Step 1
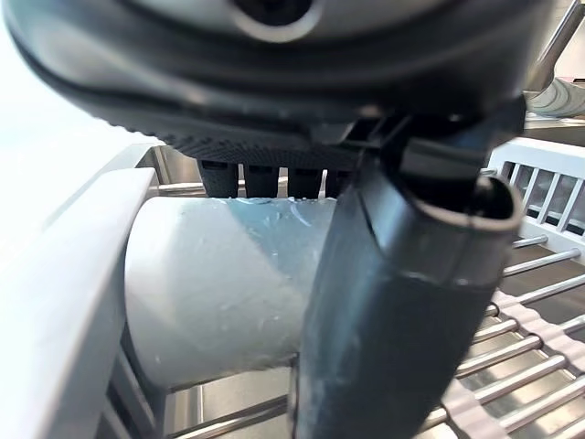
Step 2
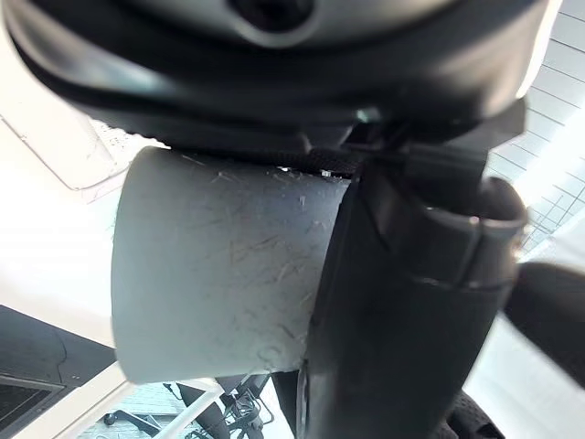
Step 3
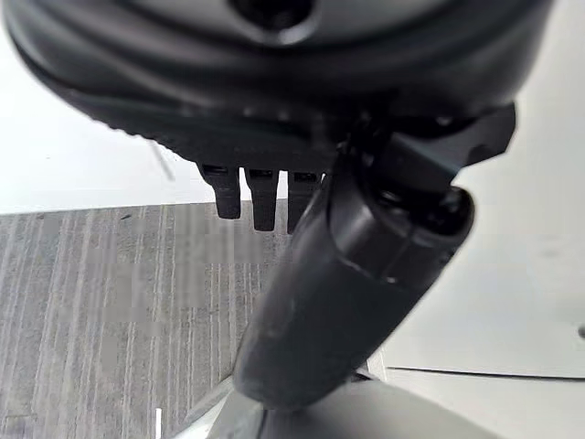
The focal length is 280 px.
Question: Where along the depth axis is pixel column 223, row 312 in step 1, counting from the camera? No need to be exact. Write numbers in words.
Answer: Eight centimetres.

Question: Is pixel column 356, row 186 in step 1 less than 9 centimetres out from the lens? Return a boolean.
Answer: True

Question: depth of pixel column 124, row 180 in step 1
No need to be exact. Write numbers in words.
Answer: Twelve centimetres.

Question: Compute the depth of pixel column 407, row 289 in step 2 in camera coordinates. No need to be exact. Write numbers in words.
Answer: Five centimetres.

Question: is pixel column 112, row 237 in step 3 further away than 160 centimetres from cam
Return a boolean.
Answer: False

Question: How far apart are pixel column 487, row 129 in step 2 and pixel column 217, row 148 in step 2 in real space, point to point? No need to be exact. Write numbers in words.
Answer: Six centimetres.

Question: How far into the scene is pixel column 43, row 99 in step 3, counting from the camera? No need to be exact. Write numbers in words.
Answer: Forty-two centimetres.

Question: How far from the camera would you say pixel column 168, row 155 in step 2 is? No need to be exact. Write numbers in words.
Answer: Eight centimetres.

